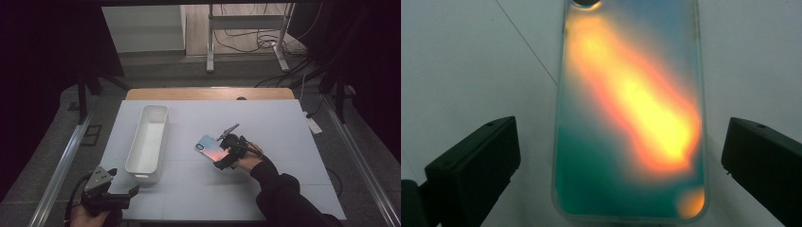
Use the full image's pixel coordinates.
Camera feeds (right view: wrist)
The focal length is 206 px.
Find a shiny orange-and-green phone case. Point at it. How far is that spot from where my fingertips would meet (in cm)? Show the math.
Where the fingertips would meet: at (617, 125), depth ≈ 11.2 cm
Shiny orange-and-green phone case: at (630, 114), depth ≈ 11.0 cm
Forward = object depth - fingertip depth = 11.0 - 11.2 = -0.2 cm
Right of the fingertips ≈ 0.7 cm
Down from the fingertips ≈ -0.6 cm
Distance = √(forward² + right² + down²) = √((-0.2)² + 0.7² + (-0.6)²) = 0.9 cm
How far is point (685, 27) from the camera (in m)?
0.119
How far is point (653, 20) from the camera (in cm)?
12.0
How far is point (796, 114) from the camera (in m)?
0.106
